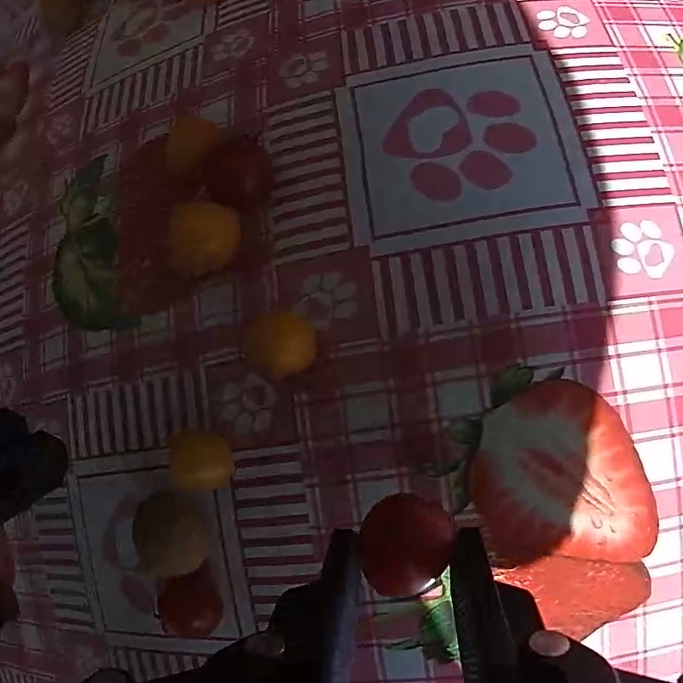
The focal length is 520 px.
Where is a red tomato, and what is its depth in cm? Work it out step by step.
Pixel: (406, 544)
Endpoints: (383, 499), (428, 580)
Size in pixels = √((428 − 383)² + (580 − 499)²) = 93 px
Physical size ≈ 2.0 cm
Depth = focal length × physical size ÷ size in pixels = 520 × 2.0 ÷ 93 = 11.2 cm
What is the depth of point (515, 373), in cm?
14.4
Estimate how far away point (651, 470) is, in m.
0.14
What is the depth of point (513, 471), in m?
0.14
